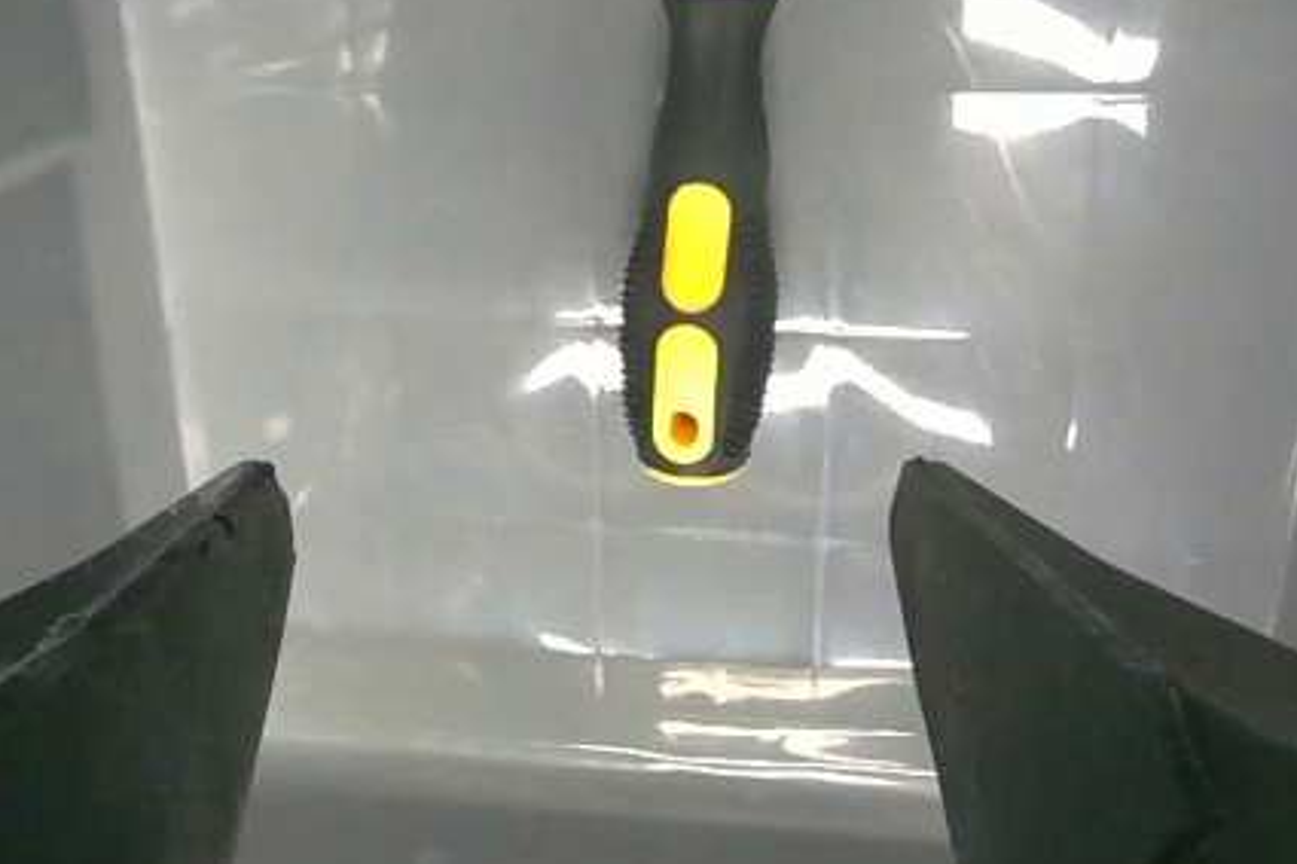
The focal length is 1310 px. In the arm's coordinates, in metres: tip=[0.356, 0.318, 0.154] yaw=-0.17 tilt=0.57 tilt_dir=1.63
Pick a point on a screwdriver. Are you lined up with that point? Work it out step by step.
Screwdriver: at (697, 282)
Going straight down, the gripper lands at: (679, 245)
Gap right in the image ≈ 0.004 m
Gap up in the image ≈ -0.006 m
Image right, in the arm's axes = (cos(yaw), sin(yaw)) = (cos(-0.17), sin(-0.17)) = (0.986, -0.169)
Image up, in the arm's axes = (-sin(yaw), cos(yaw)) = (0.169, 0.986)
Move = gap right · image right + gap up · image up = 0.004 · (0.986, -0.169) + (-0.006) · (0.169, 0.986) = (0.003, -0.007) m
New position = tip + move = (0.356, 0.318) + (0.003, -0.007) = (0.359, 0.311) m
Distance to move = √(0.003² + (-0.007)²) = 0.008 m
Lined up (within 0.02 m)? 0.008 < 0.02, so yes
